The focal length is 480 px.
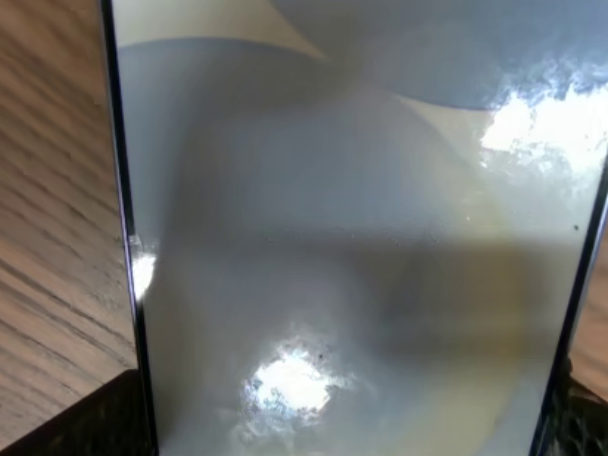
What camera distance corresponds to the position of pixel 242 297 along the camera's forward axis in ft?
0.277

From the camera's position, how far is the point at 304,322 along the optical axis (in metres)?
0.085

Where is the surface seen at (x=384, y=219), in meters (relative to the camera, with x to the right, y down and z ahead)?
(0.014, -0.001, 0.078)

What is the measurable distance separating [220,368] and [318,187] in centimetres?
3.8

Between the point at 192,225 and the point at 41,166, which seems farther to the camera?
the point at 41,166

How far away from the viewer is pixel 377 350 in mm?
84

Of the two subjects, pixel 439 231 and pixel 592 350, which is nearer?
pixel 439 231

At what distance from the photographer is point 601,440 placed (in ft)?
0.221

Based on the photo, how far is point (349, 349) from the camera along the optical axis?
85 mm

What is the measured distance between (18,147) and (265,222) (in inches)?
2.32

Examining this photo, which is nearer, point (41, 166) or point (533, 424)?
point (533, 424)

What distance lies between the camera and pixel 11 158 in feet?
0.344

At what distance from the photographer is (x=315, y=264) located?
8.2 centimetres

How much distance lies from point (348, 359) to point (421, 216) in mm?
29

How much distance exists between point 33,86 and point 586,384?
0.141 meters

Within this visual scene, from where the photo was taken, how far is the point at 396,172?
0.250 feet

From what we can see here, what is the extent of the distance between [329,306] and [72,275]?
0.212 ft

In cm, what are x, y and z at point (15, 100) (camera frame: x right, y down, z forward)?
(-5.7, -2.5, 10.0)

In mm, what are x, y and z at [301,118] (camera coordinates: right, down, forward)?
(0, -17, 75)

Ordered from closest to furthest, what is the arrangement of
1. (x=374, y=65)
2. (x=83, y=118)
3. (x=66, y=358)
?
(x=374, y=65)
(x=83, y=118)
(x=66, y=358)

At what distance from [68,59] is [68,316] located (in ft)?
0.191

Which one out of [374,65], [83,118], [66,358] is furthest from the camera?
[66,358]

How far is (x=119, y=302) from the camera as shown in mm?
116
